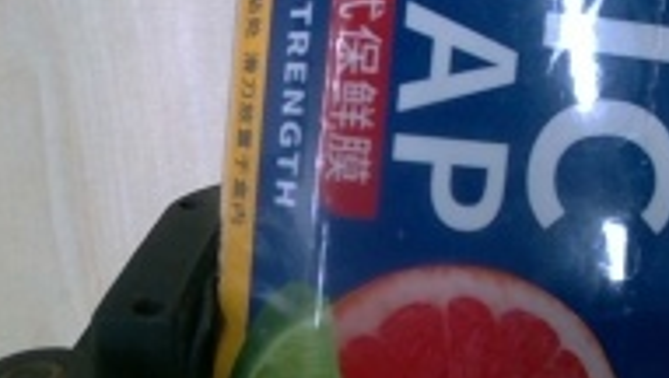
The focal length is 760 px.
<question>Which one is more in the foreground, the spot at pixel [663, 372] or the spot at pixel [152, 47]? Answer in a sentence.</question>
<answer>The spot at pixel [663, 372] and the spot at pixel [152, 47] differ in depth, and the closer of them is the spot at pixel [663, 372].</answer>
<question>Report the point-to-point distance between the spot at pixel [663, 372] and the spot at pixel [309, 232]. Answer in a sentence.</question>
<answer>The segment joining the spot at pixel [663, 372] and the spot at pixel [309, 232] has a length of 36 mm.</answer>
<question>Guess how far the spot at pixel [334, 61] is from the lens. Answer in a sentence.</question>
<answer>From where the picture was taken, the spot at pixel [334, 61] is about 64 mm away.</answer>
<question>At what distance from the camera does the spot at pixel [646, 285] appear? Answer in a sentence.</question>
<answer>The camera sees the spot at pixel [646, 285] at a depth of 68 mm.</answer>
<question>Estimate the true distance between the spot at pixel [285, 113] and the spot at pixel [334, 61]. Answer in a sentence.</question>
<answer>The distance separating the spot at pixel [285, 113] and the spot at pixel [334, 61] is roughly 7 mm.</answer>
<question>Distance of the spot at pixel [513, 50] from the lens? Answer in a sentence.</question>
<answer>Along the camera's viewing axis, the spot at pixel [513, 50] is 63 mm out.</answer>
<question>Any idea how far the spot at pixel [513, 50] is from the spot at pixel [152, 47]? Answer in a sentence.</question>
<answer>The actual distance between the spot at pixel [513, 50] and the spot at pixel [152, 47] is close to 165 mm.</answer>
